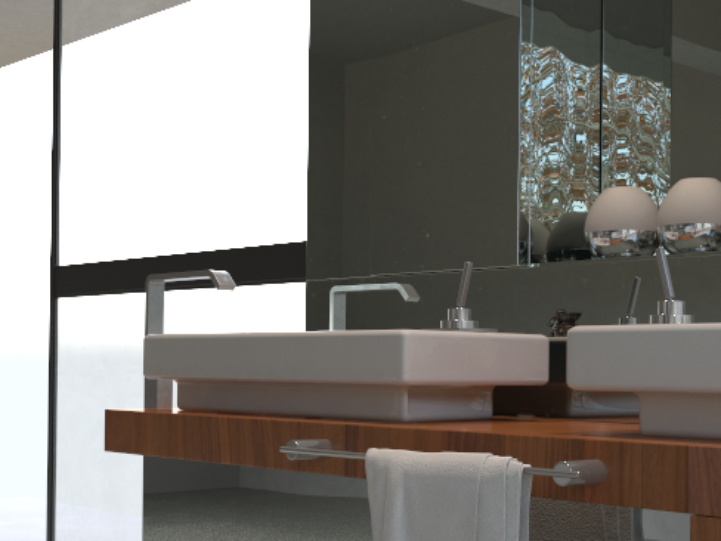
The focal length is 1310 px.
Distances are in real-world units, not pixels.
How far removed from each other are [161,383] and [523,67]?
1004mm

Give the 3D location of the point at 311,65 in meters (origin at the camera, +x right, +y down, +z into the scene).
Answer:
(-0.11, -0.44, 2.88)

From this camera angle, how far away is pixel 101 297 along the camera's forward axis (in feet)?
20.2

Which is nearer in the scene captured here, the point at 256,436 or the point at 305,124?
the point at 256,436

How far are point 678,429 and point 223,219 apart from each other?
13.5ft

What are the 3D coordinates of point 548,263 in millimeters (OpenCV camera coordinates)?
(338, -11, 2365)

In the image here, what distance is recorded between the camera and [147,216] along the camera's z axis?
6.00 metres

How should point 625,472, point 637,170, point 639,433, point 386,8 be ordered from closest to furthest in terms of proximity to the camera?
point 625,472, point 639,433, point 637,170, point 386,8

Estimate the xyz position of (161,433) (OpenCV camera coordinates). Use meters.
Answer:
(-0.37, 0.30, 2.41)

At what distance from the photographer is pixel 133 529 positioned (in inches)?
387

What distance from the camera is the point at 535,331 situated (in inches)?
93.0

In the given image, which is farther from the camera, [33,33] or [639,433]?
[33,33]

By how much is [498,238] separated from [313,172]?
0.58 m

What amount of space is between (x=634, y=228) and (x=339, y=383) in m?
0.58

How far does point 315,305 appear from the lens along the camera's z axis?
282cm

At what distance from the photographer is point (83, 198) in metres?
6.35

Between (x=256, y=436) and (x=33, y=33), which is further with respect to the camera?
(x=33, y=33)

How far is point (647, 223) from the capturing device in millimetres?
2287

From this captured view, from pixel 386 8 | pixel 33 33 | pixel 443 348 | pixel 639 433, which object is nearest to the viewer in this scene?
pixel 639 433

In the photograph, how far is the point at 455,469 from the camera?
5.68 ft

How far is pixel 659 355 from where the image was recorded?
1681 mm

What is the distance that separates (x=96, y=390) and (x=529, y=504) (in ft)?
15.0

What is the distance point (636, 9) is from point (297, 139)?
119 inches
